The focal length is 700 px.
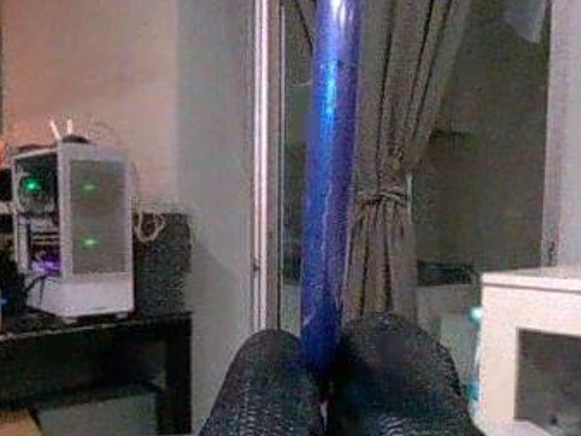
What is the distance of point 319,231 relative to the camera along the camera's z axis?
0.255 ft

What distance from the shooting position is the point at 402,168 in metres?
1.479

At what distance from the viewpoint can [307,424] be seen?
6.8 cm

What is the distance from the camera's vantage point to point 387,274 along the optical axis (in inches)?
57.80

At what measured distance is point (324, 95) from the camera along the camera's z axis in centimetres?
7.6

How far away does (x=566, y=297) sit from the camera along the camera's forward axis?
0.991 meters

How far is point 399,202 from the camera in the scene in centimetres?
147.0

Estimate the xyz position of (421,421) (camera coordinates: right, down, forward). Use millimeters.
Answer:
(13, 20, 68)

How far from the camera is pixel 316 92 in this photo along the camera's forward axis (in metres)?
0.077

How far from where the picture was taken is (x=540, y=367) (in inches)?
41.87
